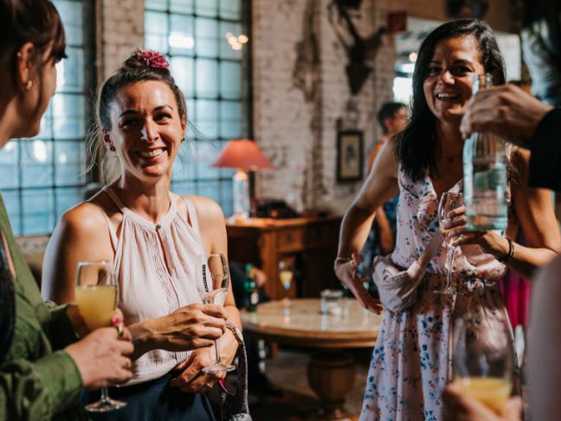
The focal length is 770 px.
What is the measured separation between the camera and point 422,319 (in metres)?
2.22

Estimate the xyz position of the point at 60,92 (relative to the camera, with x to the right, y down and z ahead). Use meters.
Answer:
(-1.65, -0.88, 5.67)

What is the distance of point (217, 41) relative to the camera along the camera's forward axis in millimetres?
6864

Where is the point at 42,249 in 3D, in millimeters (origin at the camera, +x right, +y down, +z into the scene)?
(-1700, 283, 5447)

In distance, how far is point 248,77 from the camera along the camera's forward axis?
7034 mm

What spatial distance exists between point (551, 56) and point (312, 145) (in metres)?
3.89

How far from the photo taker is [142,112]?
2063 mm

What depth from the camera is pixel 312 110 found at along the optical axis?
7552 mm

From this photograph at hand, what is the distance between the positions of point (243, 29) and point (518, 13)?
517 cm

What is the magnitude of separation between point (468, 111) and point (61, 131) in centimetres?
478

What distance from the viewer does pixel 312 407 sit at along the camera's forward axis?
5003 mm

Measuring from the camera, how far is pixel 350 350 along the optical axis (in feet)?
20.0

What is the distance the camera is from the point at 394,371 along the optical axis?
90.2 inches

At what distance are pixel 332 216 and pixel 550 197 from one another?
491 centimetres

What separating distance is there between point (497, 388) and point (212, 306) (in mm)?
742

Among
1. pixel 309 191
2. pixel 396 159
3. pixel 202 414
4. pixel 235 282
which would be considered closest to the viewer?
pixel 202 414

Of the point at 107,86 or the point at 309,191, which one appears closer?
the point at 107,86

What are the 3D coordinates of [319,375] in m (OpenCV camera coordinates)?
(0.22, 0.97, 4.62)

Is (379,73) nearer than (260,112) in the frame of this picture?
No

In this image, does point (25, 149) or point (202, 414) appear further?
point (25, 149)

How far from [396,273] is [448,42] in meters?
0.65

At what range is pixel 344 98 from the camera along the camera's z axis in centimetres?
788

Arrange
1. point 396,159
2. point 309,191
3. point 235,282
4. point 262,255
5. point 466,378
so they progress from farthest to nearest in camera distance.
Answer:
point 309,191, point 262,255, point 235,282, point 396,159, point 466,378
